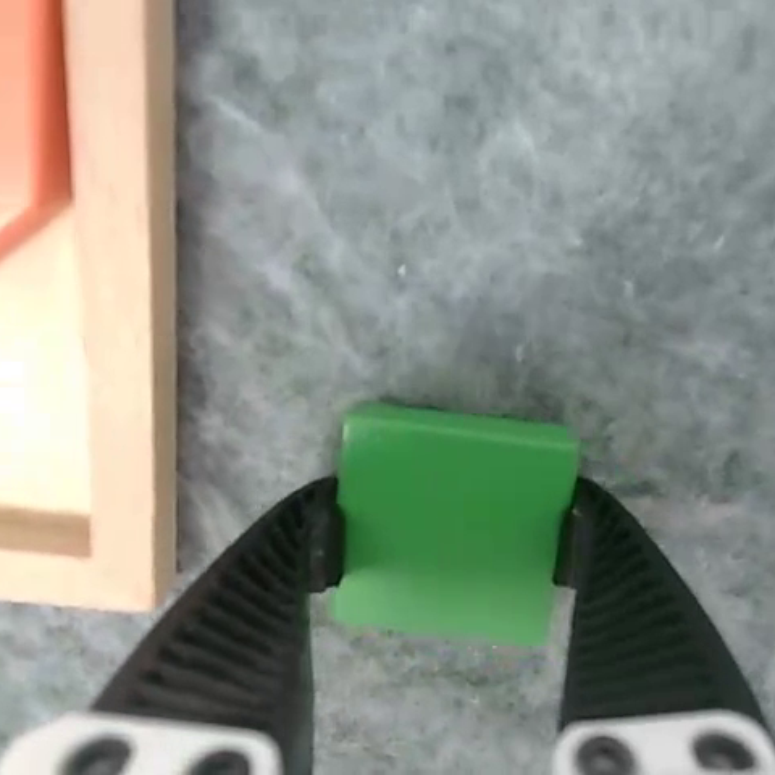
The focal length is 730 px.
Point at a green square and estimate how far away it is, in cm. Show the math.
Pixel: (454, 501)
Endpoints: (344, 512), (557, 537)
Size in the image = sqrt((557 - 344)^2 + (537 - 512)^2) = 214 px
Real size: about 3.1 cm
Distance = focal length * real size / size in the image = 730 * 3.1 / 214 = 10.6 cm
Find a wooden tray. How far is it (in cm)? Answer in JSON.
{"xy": [60, 335], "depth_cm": 10.6}
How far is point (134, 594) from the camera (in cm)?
11.5
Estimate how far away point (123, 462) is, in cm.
10.8
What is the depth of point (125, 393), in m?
0.105
